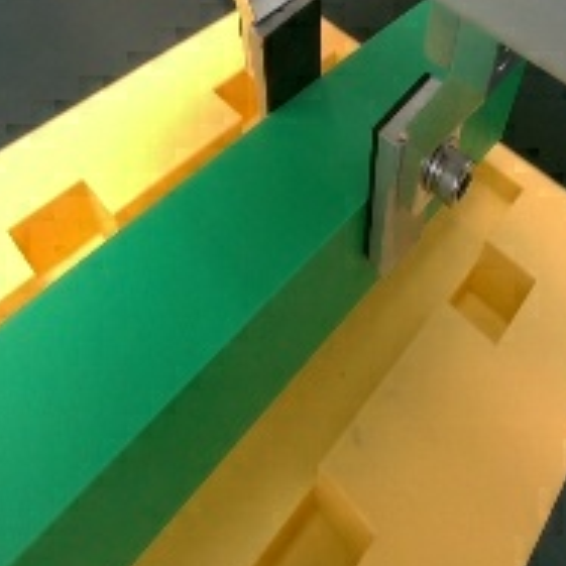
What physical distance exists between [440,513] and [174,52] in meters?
0.208

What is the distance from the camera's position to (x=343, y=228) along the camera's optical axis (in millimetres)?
116

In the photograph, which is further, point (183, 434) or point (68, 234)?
point (68, 234)

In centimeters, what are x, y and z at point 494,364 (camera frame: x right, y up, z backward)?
(7.4, -2.2, -16.1)

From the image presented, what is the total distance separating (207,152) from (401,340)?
106 millimetres

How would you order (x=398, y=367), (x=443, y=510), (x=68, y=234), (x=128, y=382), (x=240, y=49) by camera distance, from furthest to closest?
1. (x=240, y=49)
2. (x=68, y=234)
3. (x=398, y=367)
4. (x=443, y=510)
5. (x=128, y=382)

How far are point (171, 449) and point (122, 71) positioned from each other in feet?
0.929

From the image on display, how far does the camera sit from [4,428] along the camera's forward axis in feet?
0.295

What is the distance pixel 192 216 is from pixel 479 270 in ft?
0.442

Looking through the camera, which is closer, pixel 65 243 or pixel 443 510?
pixel 443 510

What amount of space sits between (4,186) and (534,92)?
27.1 centimetres

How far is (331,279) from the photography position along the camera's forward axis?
12.4 centimetres

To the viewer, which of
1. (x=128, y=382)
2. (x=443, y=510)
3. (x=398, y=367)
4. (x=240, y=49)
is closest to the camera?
(x=128, y=382)

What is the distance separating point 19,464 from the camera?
0.087m

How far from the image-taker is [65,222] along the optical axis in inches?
8.15

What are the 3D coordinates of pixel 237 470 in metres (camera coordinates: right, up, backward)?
(-0.014, -0.045, -0.153)

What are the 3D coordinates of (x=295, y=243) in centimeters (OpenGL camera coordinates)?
(0.3, 0.7, -11.3)

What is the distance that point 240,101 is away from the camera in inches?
9.90

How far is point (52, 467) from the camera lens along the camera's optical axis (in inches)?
3.41

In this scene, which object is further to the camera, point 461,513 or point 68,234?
point 68,234

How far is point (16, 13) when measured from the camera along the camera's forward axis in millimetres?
366

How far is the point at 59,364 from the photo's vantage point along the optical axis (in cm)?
9.6

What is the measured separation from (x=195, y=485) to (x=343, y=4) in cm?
28.8
